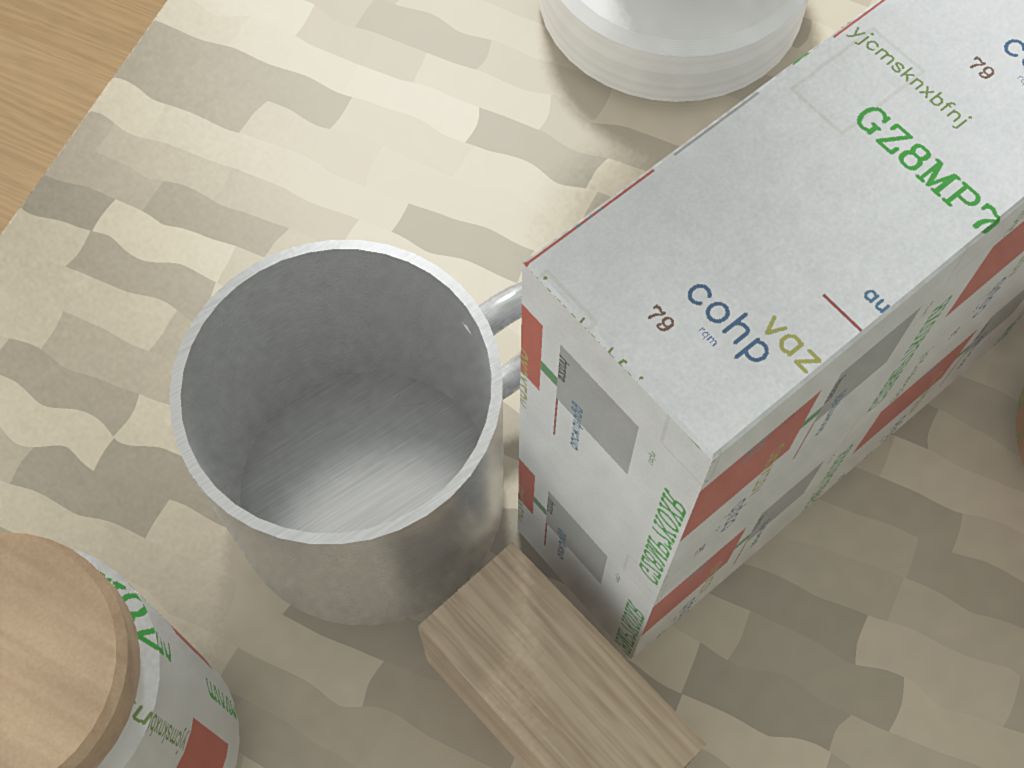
Distance of the mug seen at (350, 425) from camera < 800 millimetres? True or false?
=> True
Depth to the block seen at (549, 676), please.
=> 366 millimetres
Please report the distance between the lens and the spot at pixel (602, 188).
=> 485 millimetres
depth of the spot at pixel (811, 514)
=> 434 millimetres
How far apart, point to point, are the block seen at (549, 676) and the mug seen at (350, 425)?
=> 122 millimetres
